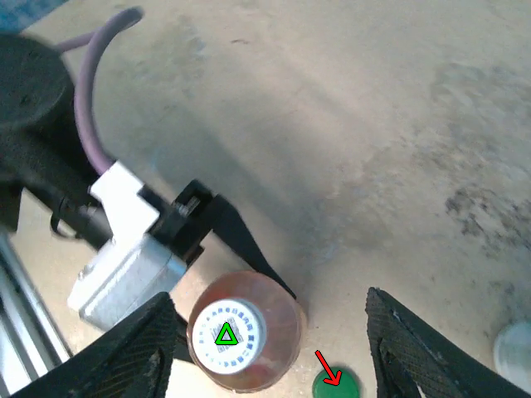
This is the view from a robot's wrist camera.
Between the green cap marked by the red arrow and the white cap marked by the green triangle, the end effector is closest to the white cap.
